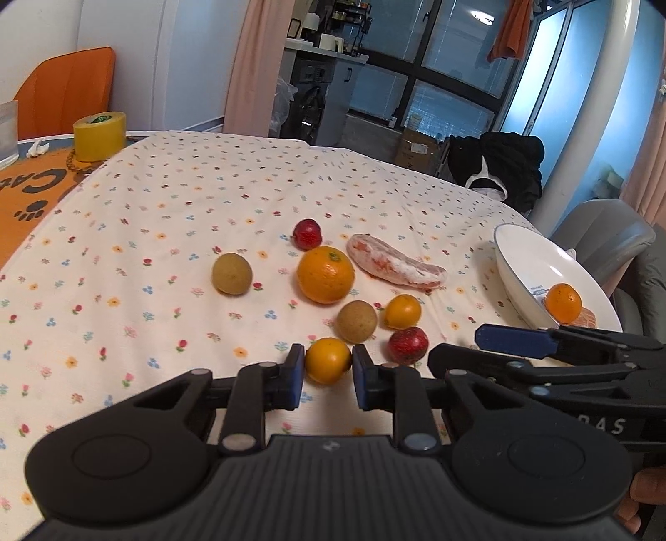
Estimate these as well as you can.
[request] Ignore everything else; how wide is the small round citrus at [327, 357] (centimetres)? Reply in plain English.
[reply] For the small round citrus at [327, 357], the width is 2.3 cm.
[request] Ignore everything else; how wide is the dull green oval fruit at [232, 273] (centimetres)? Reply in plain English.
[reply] For the dull green oval fruit at [232, 273], the width is 2.7 cm.
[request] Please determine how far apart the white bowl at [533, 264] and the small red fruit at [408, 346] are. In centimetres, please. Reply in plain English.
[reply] The 3D distance between the white bowl at [533, 264] and the small red fruit at [408, 346] comes to 26.3 cm.
